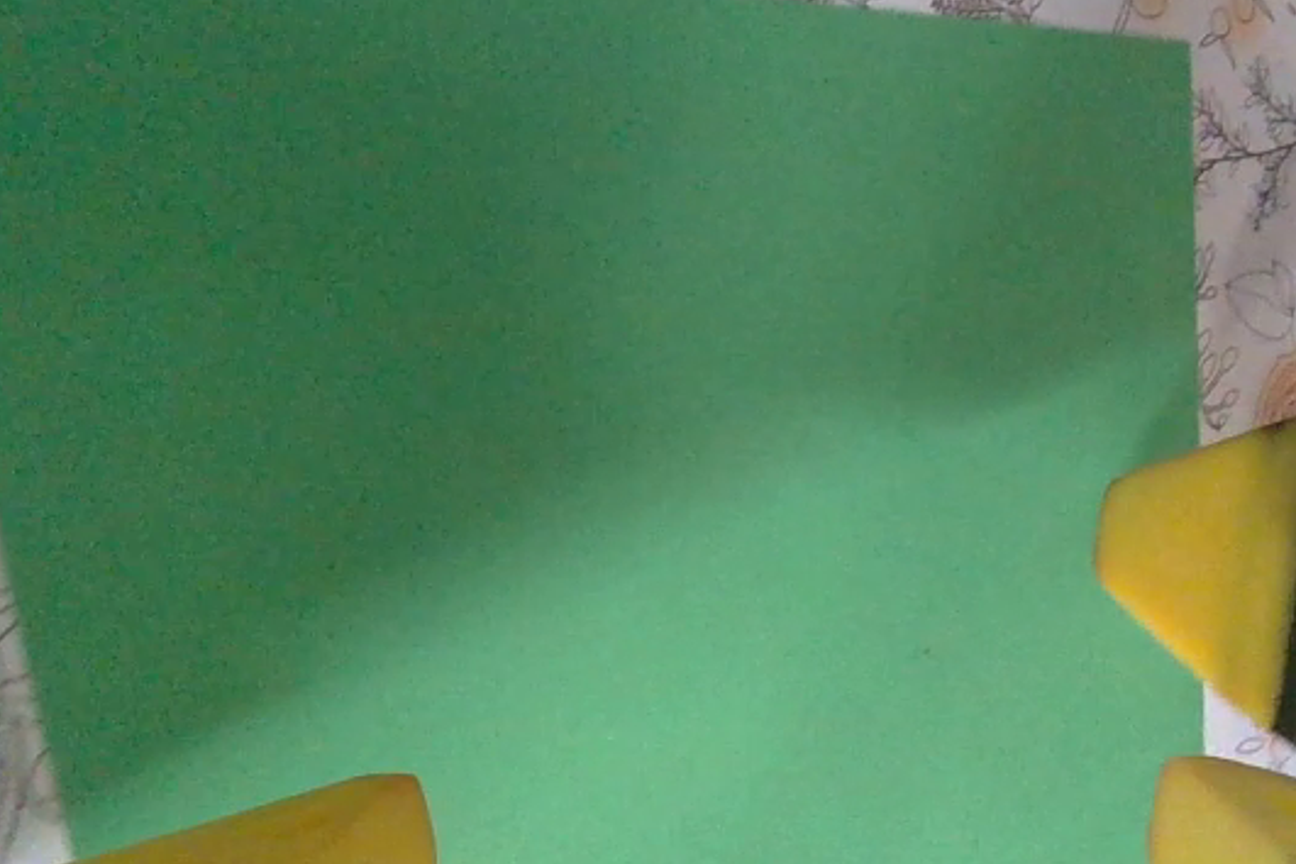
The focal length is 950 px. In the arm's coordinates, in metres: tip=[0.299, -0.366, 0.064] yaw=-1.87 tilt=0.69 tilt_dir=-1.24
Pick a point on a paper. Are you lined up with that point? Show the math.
Paper: at (577, 403)
Where the gripper would land if lowered vertically: (606, 696)
Offset right in the picture ≈ -0.004 m
Offset up in the picture ≈ 0.040 m
Picture right, in the arm's axes = (cos(yaw), sin(yaw)) = (cos(-1.87), sin(-1.87)) = (-0.295, -0.956)
Picture up, in the arm's axes = (-sin(yaw), cos(yaw)) = (0.956, -0.295)
Move = offset right · picture right + offset up · picture up = -0.004 · (-0.295, -0.956) + 0.040 · (0.956, -0.295) = (0.039, -0.008) m
New position = tip + move = (0.299, -0.366) + (0.039, -0.008) = (0.338, -0.374) m
Distance to move = √(0.039² + (-0.008)²) = 0.040 m
Lined up (within 0.02 m)? 0.040 ≥ 0.02, so no
